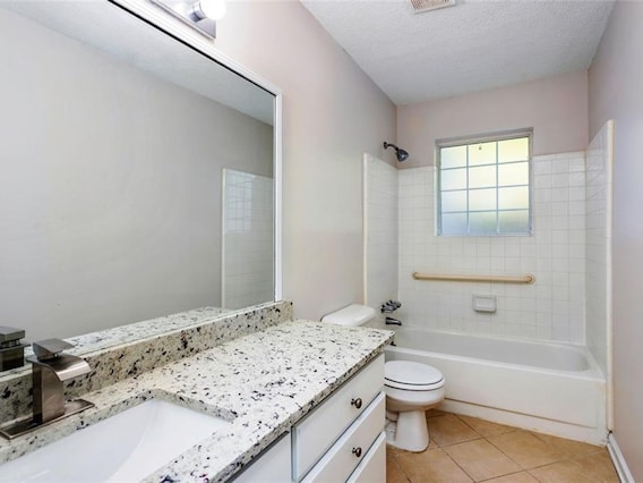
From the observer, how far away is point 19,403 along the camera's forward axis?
754mm

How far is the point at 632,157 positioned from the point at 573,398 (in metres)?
1.42

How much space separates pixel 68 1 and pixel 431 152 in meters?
2.76

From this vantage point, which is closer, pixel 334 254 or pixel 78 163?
pixel 78 163

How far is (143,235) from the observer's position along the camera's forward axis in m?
1.09

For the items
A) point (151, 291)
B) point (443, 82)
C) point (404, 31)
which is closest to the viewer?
point (151, 291)

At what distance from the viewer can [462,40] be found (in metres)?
2.11

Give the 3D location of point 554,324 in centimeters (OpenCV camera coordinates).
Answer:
(188, 67, 259)

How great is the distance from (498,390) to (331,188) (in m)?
1.72

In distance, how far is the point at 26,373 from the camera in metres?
0.77

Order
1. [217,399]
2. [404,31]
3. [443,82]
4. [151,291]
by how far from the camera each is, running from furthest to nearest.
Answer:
[443,82], [404,31], [151,291], [217,399]

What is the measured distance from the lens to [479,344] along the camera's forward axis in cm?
280

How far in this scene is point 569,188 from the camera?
2.55 m

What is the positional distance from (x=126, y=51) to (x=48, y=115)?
33cm

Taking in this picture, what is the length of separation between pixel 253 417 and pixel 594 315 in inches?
98.8

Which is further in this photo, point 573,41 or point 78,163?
point 573,41

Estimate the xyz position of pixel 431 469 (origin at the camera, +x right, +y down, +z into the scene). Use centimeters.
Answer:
(60, 122, 175)

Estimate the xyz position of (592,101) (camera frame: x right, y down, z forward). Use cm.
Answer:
(198, -102, 234)

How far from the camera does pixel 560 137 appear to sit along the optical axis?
259 cm

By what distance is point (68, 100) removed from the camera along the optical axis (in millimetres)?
909

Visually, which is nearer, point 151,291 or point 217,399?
point 217,399

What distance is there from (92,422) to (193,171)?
84 cm

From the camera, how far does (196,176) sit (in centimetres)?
128
